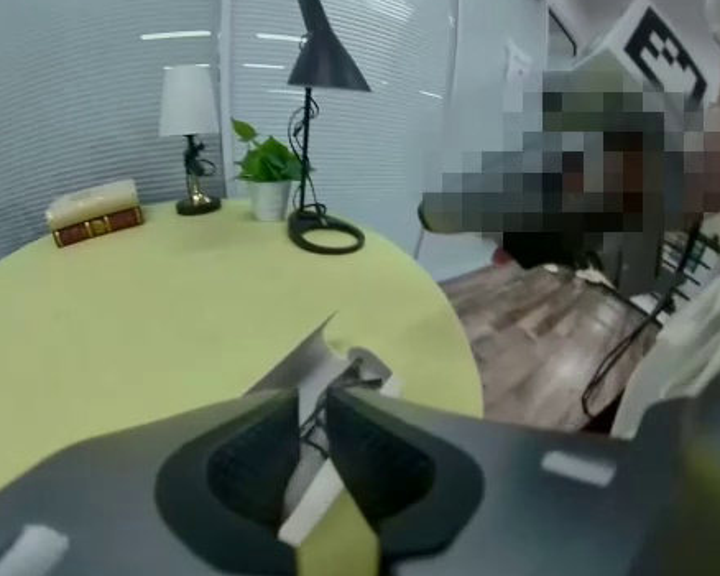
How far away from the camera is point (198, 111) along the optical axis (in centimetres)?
41.2

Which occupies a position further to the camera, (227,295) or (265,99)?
(265,99)

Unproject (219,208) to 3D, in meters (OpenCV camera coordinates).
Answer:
(-0.380, -0.219, 0.583)

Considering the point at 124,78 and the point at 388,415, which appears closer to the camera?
the point at 388,415

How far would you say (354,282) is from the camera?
0.372 meters

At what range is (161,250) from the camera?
0.364m

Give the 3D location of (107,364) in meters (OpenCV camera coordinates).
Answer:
(-0.251, 0.088, 0.169)

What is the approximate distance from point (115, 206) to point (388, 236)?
1.214 m

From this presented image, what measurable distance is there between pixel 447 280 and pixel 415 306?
154.3 cm

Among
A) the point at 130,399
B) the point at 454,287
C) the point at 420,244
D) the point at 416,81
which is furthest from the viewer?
the point at 454,287

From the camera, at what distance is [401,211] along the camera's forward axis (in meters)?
1.307

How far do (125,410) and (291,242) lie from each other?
1.231 ft

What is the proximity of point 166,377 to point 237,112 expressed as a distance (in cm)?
87.7

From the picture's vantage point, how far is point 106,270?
0.930 ft

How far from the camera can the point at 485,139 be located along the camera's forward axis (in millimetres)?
1385

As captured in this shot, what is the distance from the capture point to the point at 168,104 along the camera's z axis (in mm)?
372

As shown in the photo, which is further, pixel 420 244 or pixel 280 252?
pixel 420 244

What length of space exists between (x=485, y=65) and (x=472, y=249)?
1.256 m

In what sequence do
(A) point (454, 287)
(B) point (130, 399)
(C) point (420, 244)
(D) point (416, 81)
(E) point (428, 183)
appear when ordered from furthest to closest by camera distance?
1. (A) point (454, 287)
2. (C) point (420, 244)
3. (E) point (428, 183)
4. (D) point (416, 81)
5. (B) point (130, 399)

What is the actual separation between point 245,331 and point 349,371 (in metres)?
0.125

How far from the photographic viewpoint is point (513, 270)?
2099 mm

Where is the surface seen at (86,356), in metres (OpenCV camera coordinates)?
(-0.287, 0.084, 0.165)

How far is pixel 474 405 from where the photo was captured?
227 mm
